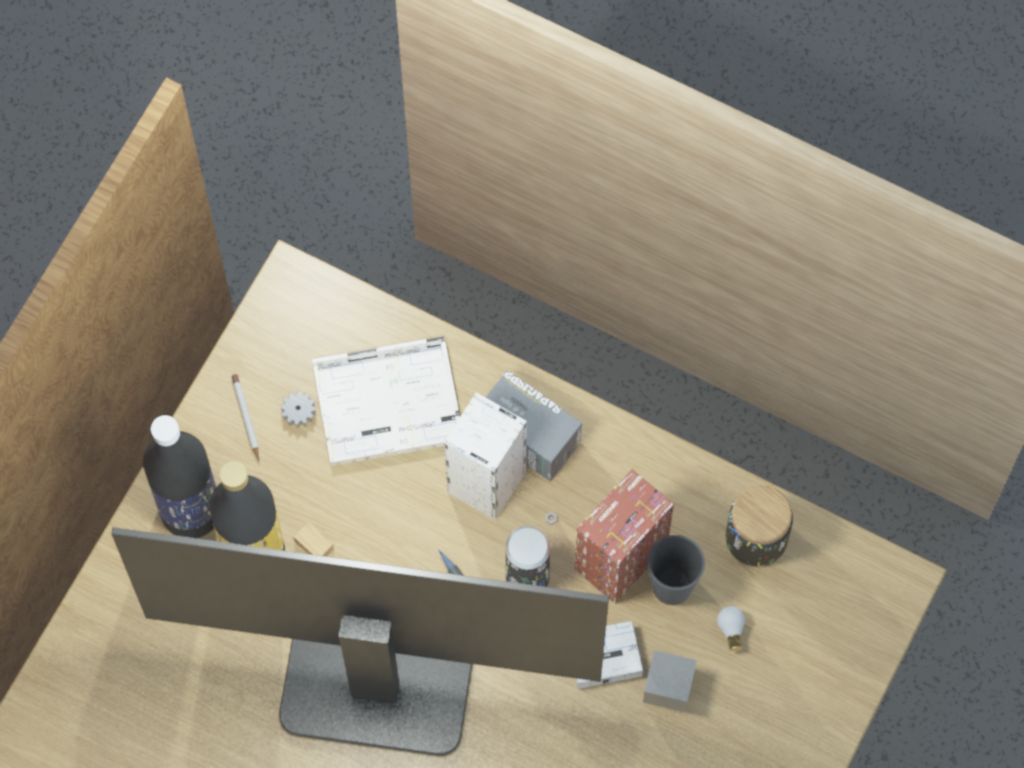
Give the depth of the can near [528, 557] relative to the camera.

369 centimeters

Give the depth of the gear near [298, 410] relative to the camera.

388 centimeters

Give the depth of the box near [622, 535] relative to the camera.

366 centimeters

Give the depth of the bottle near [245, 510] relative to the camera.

362 centimeters

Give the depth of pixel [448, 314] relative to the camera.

471 centimeters

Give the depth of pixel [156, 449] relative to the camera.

363 centimeters

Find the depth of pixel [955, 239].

382 centimeters

